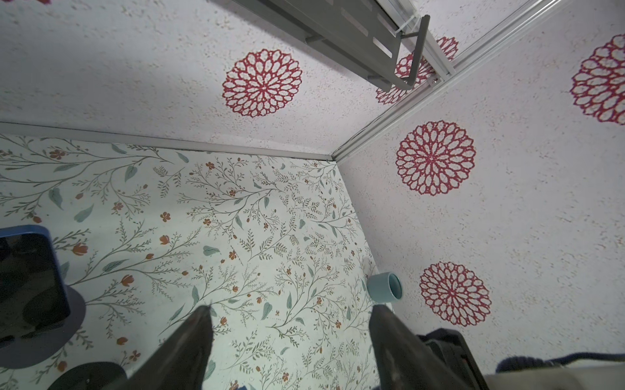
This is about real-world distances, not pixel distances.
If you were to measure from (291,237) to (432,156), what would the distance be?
483 millimetres

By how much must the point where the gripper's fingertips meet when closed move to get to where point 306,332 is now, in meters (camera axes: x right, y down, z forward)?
(0.020, 0.231, 0.375)

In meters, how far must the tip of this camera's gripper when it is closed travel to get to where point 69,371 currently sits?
0.353

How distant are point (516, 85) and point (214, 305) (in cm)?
79.6

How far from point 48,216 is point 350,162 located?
813 millimetres

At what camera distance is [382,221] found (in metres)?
0.786

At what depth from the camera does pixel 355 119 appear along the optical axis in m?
0.703

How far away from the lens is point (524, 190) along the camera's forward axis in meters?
0.517

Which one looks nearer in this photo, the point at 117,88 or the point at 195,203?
the point at 117,88

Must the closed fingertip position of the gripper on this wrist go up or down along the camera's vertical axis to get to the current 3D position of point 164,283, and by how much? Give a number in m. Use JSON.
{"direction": "down", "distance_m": 0.086}

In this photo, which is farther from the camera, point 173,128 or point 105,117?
point 173,128

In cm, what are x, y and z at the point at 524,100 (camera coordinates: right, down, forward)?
(52.8, -20.0, 50.5)

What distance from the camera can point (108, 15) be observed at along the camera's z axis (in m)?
0.263

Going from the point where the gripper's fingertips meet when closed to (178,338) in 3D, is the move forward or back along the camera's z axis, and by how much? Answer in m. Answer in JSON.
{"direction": "back", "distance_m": 0.022}

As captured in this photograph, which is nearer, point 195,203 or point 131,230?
point 131,230

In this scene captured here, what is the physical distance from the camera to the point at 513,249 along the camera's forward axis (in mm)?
539

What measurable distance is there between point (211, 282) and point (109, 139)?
0.990 feet

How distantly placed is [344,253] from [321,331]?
21.3 cm

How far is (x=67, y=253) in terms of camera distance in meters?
0.299

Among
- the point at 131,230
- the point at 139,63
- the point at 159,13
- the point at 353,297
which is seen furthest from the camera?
the point at 353,297

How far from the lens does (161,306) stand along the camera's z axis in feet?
1.109

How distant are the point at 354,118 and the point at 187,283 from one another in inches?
24.15

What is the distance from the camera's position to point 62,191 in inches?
12.62

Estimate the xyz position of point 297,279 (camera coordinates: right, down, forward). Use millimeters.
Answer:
(-1, 188, 507)

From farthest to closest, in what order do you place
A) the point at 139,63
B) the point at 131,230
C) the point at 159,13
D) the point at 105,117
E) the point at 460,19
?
the point at 460,19 > the point at 105,117 > the point at 131,230 > the point at 139,63 > the point at 159,13

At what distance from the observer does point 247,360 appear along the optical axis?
1.248 feet

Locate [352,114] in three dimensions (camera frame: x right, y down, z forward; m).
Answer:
(0.170, -0.227, 0.672)
